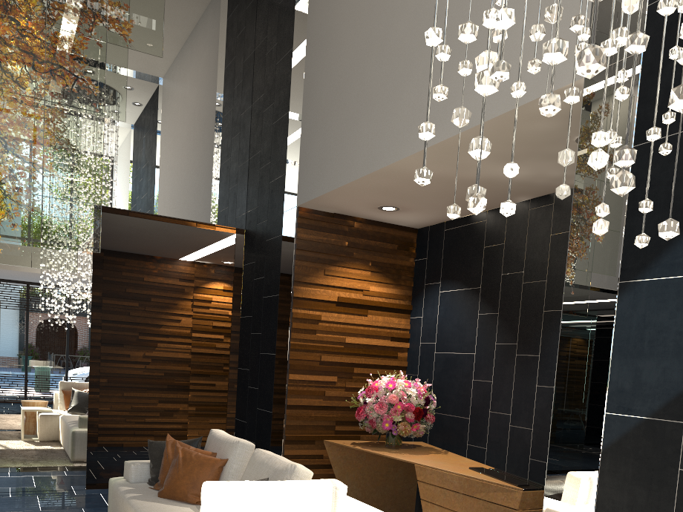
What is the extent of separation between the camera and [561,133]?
3880 millimetres

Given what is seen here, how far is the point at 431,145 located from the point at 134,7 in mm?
3187

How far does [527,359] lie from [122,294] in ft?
20.9

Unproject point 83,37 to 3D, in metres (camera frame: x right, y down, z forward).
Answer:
(-2.08, -1.70, 5.77)

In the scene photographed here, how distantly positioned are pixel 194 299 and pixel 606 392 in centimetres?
785

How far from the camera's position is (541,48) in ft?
11.4

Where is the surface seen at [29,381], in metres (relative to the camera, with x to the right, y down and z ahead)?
(-2.97, 1.17, 5.98)

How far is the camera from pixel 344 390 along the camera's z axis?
6.01 metres

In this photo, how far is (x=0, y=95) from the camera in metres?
5.42

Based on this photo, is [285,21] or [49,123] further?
[285,21]

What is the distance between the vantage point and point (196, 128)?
7087 mm

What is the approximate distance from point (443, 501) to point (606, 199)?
7.71ft

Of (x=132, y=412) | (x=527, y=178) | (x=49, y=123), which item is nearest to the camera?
(x=527, y=178)

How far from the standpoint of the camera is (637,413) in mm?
2552

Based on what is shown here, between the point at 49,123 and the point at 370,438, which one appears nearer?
the point at 49,123

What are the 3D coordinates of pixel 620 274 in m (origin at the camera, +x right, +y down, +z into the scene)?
(1.18, 0.08, 2.78)

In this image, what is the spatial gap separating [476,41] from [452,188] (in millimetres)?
1313

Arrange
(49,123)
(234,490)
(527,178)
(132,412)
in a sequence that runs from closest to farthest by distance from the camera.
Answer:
(234,490), (527,178), (49,123), (132,412)

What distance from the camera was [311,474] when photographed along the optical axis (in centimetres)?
343

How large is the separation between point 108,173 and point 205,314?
11.9 ft

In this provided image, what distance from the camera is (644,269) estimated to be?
268 centimetres

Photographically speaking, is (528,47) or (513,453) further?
(513,453)

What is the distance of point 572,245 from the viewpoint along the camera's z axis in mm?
3049
